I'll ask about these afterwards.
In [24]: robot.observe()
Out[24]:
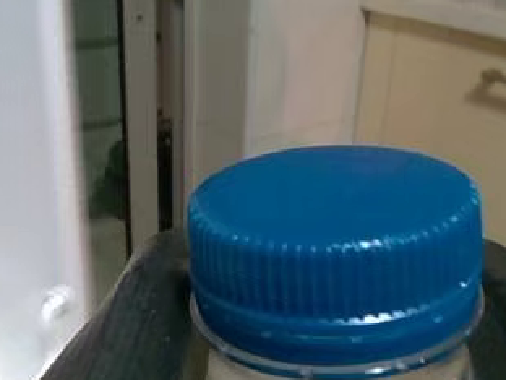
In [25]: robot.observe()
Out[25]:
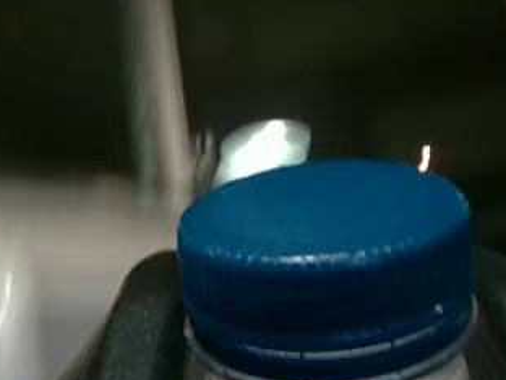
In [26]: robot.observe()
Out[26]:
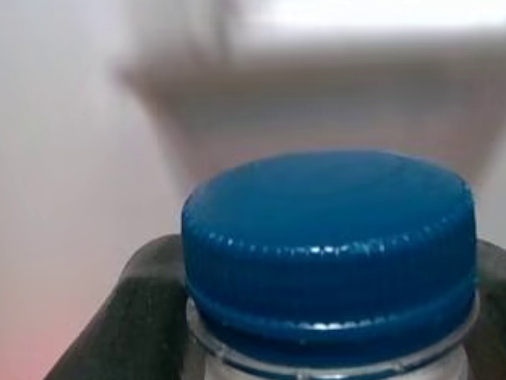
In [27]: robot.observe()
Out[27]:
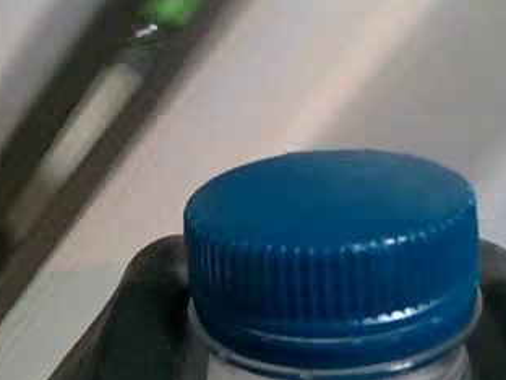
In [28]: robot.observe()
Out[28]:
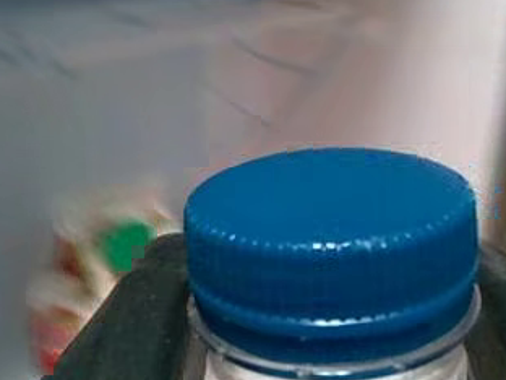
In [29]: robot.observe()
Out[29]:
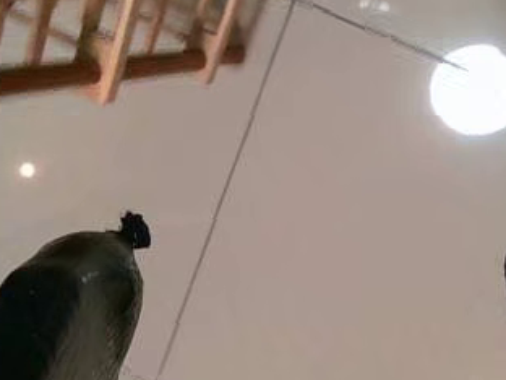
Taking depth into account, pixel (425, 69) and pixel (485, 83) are six centimetres apart.
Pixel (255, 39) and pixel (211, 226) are twenty-five centimetres apart.
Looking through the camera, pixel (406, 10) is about sixty-nine centimetres away.
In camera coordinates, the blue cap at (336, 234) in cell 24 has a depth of six centimetres.
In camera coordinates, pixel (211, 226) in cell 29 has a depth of eighty-five centimetres.
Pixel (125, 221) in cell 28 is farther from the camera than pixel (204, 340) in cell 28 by twenty-seven centimetres.
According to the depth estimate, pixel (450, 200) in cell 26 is six centimetres from the camera.
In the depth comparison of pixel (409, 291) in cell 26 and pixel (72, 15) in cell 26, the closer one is pixel (409, 291) in cell 26.
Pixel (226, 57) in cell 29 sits seventy-seven centimetres from the camera.
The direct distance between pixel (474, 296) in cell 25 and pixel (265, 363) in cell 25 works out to two centimetres.
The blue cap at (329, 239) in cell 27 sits six centimetres from the camera.
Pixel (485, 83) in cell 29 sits sixty-eight centimetres from the camera.
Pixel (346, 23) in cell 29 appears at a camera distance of seventy-two centimetres.
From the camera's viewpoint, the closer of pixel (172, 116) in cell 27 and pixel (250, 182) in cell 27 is pixel (250, 182) in cell 27.
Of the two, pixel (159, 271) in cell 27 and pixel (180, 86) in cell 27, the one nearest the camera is pixel (159, 271) in cell 27.
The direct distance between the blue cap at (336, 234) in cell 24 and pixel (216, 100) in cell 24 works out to ninety-five centimetres.
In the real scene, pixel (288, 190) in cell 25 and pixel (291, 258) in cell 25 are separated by two centimetres, point to point.
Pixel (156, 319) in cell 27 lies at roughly seven centimetres from the camera.
